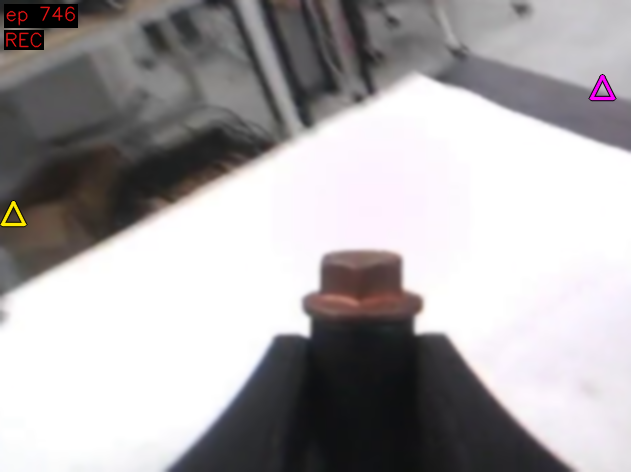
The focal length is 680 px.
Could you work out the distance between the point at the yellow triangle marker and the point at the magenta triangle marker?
About 170 centimetres.
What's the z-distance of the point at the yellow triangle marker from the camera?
About 196 centimetres.
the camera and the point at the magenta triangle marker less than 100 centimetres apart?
No.
